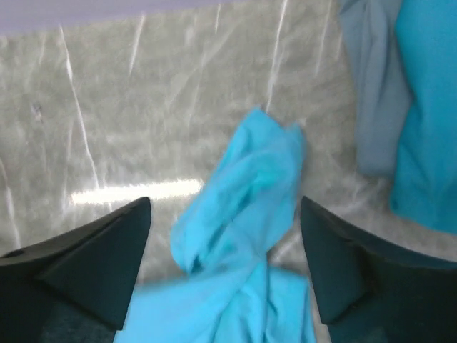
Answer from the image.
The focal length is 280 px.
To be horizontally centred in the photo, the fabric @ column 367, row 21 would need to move left.
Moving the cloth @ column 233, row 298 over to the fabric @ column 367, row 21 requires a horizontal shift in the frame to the right.
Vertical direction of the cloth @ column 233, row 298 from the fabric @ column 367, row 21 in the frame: down
